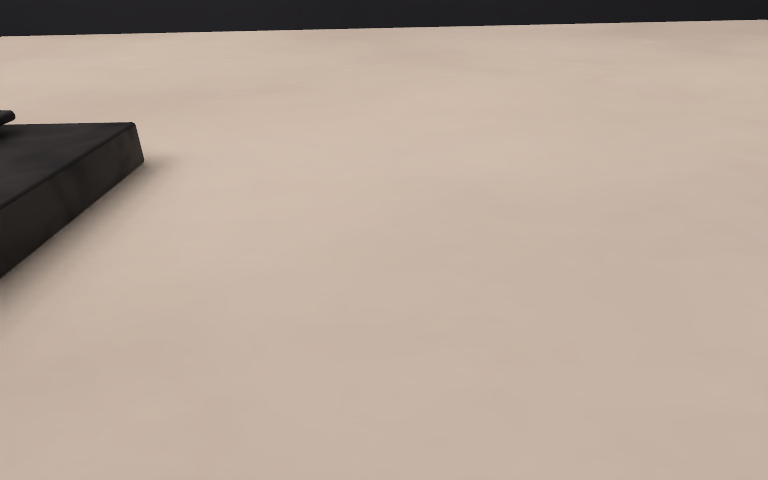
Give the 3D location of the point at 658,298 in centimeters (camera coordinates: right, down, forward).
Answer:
(8.1, 1.7, 15.1)

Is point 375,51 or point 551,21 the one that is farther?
point 551,21

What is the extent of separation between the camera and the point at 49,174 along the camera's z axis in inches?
7.61

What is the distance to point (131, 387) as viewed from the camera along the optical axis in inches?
4.86

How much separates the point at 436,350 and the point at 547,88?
0.332 meters

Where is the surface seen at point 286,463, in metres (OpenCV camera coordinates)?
(-0.020, 0.045, 0.104)

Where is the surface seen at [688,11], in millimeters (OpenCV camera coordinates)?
(1461, -1096, 2462)

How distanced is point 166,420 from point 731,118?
35.4cm

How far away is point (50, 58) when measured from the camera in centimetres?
60.8

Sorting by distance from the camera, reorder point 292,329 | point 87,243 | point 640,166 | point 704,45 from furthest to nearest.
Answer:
1. point 704,45
2. point 640,166
3. point 87,243
4. point 292,329

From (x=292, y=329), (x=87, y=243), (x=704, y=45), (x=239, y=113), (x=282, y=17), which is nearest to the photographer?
(x=292, y=329)

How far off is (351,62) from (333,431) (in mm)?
484

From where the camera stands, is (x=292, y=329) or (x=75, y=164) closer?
(x=292, y=329)

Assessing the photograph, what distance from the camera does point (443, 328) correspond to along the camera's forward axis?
0.463ft

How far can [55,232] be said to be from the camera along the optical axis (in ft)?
0.640

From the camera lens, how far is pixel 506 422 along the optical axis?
11.2 centimetres

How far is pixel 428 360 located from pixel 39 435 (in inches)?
3.49

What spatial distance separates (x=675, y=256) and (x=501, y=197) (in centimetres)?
7.1

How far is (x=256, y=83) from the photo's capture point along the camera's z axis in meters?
0.449

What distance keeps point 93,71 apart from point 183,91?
0.168 m

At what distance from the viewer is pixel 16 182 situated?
18.5cm

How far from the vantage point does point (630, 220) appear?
7.76 inches

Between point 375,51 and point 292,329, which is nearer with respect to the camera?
point 292,329
